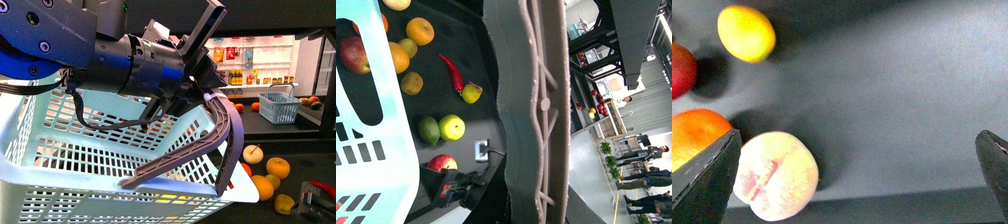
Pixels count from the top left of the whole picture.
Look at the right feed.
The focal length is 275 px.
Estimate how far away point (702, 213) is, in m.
0.076
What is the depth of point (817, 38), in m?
0.315
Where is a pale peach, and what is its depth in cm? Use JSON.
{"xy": [777, 174], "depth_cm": 24.4}
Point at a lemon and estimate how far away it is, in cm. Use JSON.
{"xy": [746, 33], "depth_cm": 29.7}
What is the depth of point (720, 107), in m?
0.366
